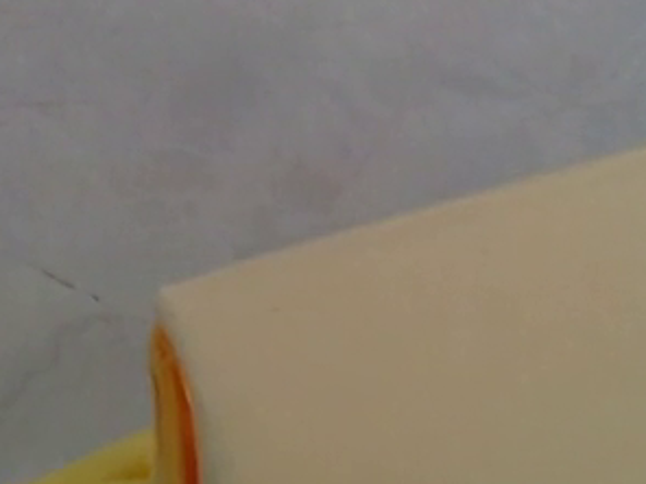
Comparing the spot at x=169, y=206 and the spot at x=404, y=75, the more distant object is the spot at x=404, y=75.
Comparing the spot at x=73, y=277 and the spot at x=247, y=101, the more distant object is the spot at x=247, y=101.
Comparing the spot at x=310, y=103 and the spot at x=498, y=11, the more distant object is the spot at x=498, y=11.
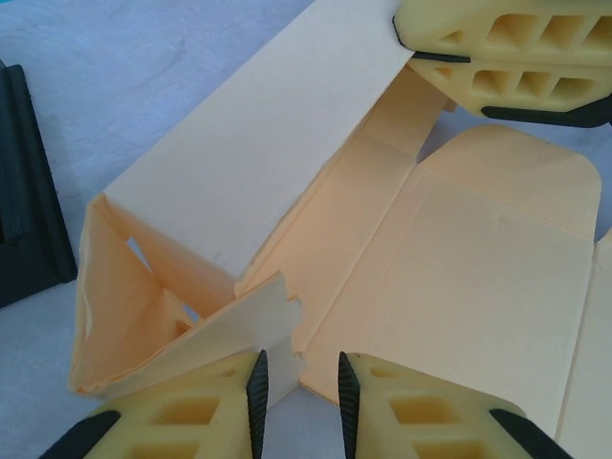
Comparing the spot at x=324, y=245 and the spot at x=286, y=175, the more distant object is the spot at x=324, y=245.
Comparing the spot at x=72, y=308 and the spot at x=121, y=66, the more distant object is the spot at x=121, y=66.
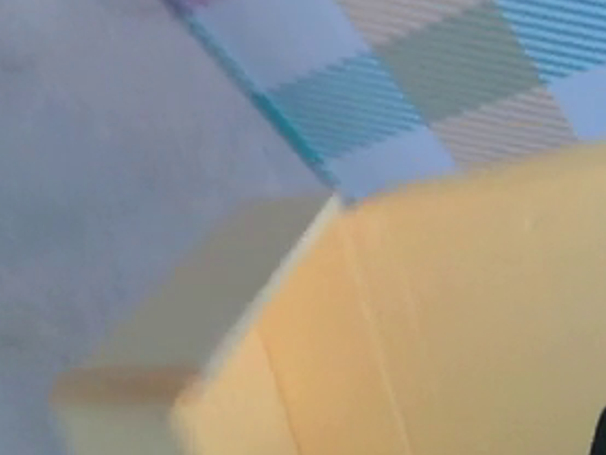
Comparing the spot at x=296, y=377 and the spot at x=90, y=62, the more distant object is the spot at x=90, y=62.
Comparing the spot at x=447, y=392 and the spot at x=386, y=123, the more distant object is the spot at x=386, y=123.
